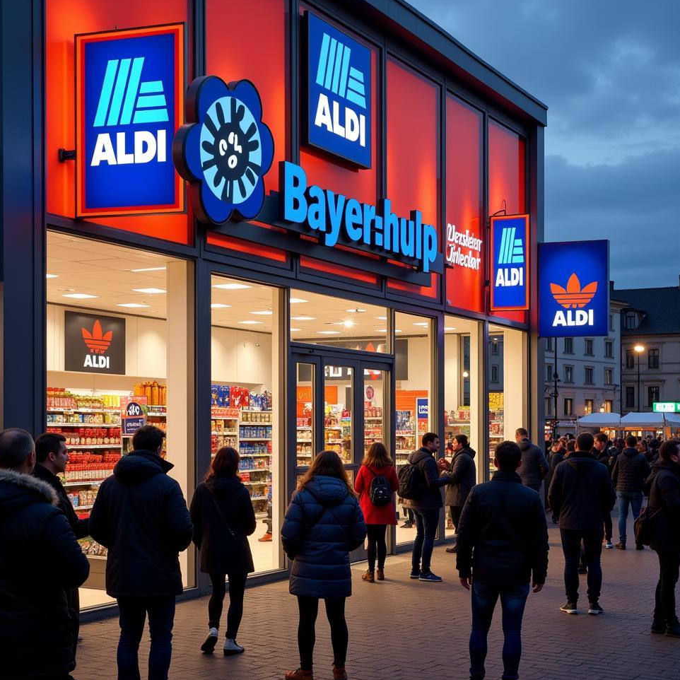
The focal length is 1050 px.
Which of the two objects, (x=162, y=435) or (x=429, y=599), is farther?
(x=429, y=599)

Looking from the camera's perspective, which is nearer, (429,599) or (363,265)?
(429,599)

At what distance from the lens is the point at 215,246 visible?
1180 centimetres

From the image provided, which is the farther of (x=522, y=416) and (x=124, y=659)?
(x=522, y=416)

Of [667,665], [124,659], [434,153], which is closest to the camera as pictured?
[124,659]

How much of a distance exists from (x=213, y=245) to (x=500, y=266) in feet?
28.4

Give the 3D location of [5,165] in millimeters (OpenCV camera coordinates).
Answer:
(-2853, -1491, 8939)

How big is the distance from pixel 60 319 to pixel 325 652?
9.40 meters

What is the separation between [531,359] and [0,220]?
14.1 metres

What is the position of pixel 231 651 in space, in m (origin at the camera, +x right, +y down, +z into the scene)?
(-0.89, 2.55, 8.56)

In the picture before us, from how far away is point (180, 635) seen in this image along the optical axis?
9425 mm

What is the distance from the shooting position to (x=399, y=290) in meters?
15.9

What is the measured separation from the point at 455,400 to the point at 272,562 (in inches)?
301

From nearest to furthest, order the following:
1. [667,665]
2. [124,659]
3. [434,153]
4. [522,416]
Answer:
[124,659]
[667,665]
[434,153]
[522,416]

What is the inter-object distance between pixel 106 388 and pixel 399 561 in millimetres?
6422

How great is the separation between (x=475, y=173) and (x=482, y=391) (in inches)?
155

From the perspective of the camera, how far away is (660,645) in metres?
9.14

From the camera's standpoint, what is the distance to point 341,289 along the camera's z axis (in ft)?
46.8

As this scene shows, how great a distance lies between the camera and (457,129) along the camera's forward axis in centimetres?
1827

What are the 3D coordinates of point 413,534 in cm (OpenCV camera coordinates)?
(120, 318, 1707)

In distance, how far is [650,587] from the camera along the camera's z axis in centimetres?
1255

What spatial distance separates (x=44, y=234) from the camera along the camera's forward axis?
9.37 metres

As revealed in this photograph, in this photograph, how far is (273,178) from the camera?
13.0m
